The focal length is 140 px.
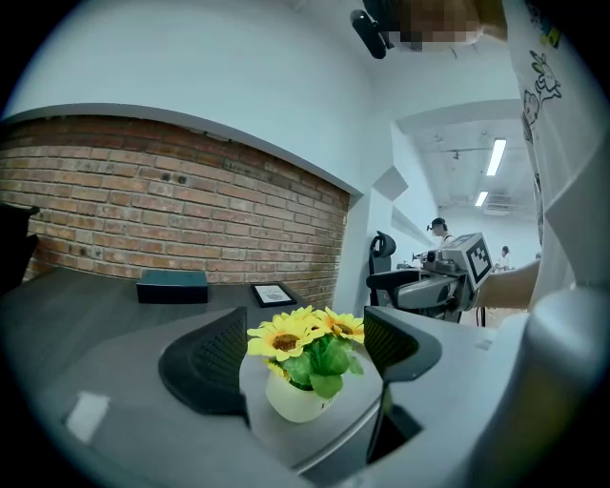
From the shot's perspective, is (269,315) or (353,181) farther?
(353,181)

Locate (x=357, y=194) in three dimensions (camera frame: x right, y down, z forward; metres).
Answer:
(0.383, -0.349, 1.018)

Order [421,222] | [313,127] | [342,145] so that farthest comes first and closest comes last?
[421,222] → [342,145] → [313,127]

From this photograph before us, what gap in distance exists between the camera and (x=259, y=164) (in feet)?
2.141

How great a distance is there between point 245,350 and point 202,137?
0.783 m

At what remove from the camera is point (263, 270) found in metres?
0.737

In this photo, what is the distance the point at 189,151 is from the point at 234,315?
73.5 cm

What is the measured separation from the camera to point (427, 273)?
0.649 ft

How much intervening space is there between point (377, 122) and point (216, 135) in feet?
3.766

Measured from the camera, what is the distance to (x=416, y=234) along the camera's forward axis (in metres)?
2.544

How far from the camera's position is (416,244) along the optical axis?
259.8 cm

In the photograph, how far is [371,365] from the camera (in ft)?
0.837

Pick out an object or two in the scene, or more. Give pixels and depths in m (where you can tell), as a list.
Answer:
- tray (348, 430)
- potted flower (303, 367): 0.148 m

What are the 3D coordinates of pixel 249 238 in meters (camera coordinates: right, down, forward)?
(-0.280, -0.013, 0.674)

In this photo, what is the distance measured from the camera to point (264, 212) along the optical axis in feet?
2.311

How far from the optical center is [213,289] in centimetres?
53.8

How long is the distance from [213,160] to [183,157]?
0.134 m

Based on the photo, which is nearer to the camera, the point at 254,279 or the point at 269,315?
the point at 269,315
